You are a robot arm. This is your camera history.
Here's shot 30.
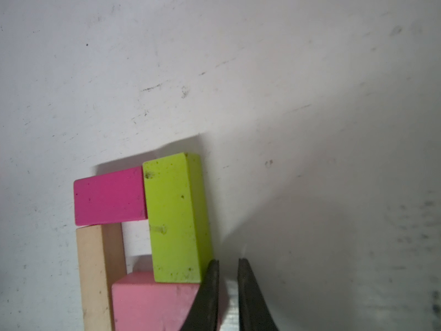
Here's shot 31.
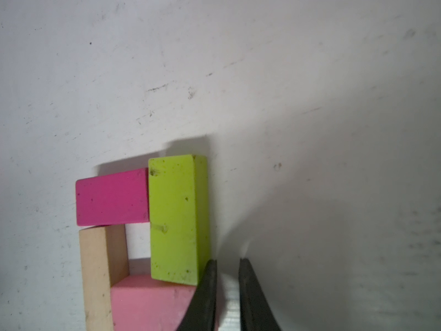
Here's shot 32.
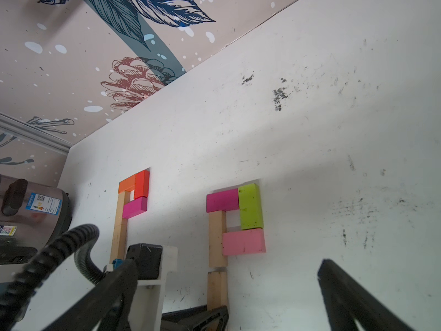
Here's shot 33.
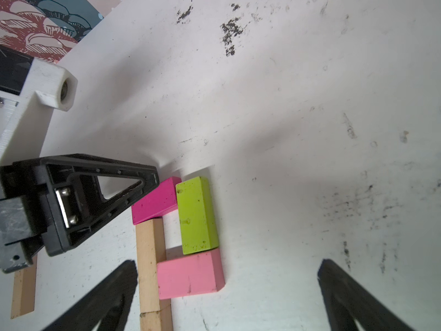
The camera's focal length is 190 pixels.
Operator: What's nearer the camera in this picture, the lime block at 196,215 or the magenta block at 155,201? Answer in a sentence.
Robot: It looks like the lime block is nearer.
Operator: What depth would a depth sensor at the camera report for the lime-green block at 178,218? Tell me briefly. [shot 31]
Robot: Close to 9.7 cm.
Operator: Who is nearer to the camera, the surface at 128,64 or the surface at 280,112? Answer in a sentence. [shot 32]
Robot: The closer one is the surface at 280,112.
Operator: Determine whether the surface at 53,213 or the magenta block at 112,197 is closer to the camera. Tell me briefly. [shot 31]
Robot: Going with the magenta block at 112,197.
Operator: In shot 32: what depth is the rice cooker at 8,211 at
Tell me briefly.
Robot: Estimated at 44.2 cm.
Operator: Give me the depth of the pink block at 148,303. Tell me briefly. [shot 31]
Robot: About 10.3 cm.
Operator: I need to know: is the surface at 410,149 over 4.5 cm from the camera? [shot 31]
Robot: yes
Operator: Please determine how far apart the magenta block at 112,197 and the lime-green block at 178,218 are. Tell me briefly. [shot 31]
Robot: About 4.7 cm apart.
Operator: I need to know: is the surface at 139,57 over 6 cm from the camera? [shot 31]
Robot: yes
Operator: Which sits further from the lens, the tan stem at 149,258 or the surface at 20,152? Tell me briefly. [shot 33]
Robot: The tan stem at 149,258.
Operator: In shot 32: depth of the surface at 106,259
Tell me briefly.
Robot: 42.1 cm, roughly.
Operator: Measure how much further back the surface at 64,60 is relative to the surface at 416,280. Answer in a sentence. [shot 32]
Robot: The surface at 64,60 is 35.6 cm farther back.
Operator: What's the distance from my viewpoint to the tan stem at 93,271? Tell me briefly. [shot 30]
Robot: 12.0 cm, roughly.
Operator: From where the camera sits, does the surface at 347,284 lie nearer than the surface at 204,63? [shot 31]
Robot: yes
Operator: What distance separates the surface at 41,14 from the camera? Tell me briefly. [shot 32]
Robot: Somewhere near 44.0 cm.
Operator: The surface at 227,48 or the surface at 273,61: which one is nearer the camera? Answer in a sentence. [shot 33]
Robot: The surface at 273,61 is closer to the camera.
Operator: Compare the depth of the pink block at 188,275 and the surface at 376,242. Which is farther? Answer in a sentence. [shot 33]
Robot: My answer is the pink block at 188,275.
